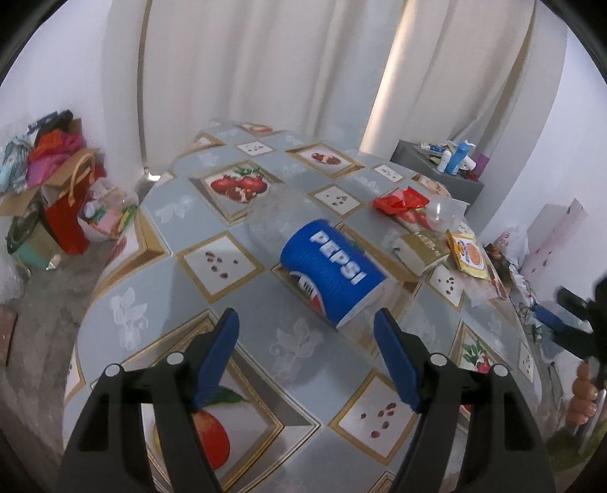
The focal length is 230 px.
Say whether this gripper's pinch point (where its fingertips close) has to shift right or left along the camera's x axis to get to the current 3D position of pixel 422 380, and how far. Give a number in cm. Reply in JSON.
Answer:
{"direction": "right", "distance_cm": 4.1}

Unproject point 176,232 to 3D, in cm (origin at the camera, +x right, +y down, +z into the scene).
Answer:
(-14.0, -2.5, 23.1)

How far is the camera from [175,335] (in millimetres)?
161

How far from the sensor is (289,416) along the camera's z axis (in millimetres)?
144

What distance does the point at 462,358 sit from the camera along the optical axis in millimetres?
201

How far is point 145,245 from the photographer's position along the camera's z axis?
208mm

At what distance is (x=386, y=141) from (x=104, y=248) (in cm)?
134.4

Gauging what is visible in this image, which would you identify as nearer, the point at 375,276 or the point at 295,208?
the point at 375,276

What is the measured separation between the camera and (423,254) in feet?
0.856

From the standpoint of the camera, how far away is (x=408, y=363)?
0.237ft

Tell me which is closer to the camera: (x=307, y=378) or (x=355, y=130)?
(x=307, y=378)

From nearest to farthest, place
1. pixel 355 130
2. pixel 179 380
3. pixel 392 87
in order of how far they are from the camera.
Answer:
pixel 179 380, pixel 392 87, pixel 355 130

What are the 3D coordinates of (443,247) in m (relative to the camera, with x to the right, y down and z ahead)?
(0.193, -0.011, 0.282)

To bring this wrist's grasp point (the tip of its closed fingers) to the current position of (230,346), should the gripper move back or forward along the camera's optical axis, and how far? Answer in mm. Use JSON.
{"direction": "back", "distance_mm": 33}

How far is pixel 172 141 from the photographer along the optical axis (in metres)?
0.943

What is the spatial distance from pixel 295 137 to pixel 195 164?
10.25 inches

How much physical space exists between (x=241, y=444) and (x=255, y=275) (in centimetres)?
15.4

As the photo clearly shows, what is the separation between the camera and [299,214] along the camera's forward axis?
302 mm

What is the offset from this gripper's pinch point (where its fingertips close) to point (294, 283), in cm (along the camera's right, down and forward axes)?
(-0.9, -0.8, 9.6)

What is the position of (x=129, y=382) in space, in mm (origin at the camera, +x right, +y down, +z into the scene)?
(-62, 45, 57)

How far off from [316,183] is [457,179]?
929 mm

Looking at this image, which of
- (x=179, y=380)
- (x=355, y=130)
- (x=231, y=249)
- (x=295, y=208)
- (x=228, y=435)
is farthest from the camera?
(x=355, y=130)

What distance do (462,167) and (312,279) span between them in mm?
1257

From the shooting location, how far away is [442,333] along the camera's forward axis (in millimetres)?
221

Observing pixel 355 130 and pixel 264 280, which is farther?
pixel 355 130

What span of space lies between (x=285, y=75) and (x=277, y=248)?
0.974 metres

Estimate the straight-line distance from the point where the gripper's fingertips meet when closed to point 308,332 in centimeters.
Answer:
7.2
